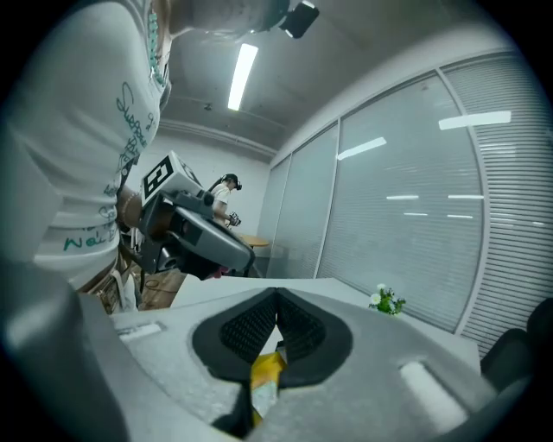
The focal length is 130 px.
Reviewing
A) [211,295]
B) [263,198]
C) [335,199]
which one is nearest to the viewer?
[211,295]

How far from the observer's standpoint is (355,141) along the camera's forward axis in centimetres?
100.5

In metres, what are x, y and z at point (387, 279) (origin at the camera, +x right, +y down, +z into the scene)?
(0.666, 0.347, 0.619)

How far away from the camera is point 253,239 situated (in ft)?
7.16

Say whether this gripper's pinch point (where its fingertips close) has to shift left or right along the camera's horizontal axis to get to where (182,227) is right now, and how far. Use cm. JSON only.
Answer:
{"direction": "left", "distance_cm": 10.3}

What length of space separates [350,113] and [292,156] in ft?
4.09

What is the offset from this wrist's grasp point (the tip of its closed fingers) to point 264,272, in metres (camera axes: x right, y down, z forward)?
(-0.231, 0.860, 2.176)

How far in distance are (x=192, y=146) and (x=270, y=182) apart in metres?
2.21

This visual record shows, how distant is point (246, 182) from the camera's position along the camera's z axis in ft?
10.19

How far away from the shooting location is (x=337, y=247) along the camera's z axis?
104.2 centimetres

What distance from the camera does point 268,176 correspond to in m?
3.28

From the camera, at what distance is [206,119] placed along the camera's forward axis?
2.50 m

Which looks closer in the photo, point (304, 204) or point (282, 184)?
point (304, 204)

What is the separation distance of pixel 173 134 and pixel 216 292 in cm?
398.2

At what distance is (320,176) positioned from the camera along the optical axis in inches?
55.66

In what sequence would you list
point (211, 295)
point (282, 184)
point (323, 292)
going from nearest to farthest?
point (211, 295), point (323, 292), point (282, 184)

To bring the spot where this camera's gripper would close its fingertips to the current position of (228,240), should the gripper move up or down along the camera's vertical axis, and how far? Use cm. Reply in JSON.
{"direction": "up", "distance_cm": 3.4}

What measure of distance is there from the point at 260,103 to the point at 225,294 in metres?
3.55

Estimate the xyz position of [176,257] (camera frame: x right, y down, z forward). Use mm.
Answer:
(-135, 47, 146)

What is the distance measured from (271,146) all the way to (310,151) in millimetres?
1873

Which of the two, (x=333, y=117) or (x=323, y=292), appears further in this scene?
(x=333, y=117)

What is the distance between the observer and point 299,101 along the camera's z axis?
2.10 meters

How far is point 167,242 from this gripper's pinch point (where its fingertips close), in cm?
14.5

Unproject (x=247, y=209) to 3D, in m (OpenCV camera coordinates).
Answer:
(-0.729, -0.311, 3.078)

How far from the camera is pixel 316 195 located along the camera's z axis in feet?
4.63

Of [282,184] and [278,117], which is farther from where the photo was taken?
[278,117]

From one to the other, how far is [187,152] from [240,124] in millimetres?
1479
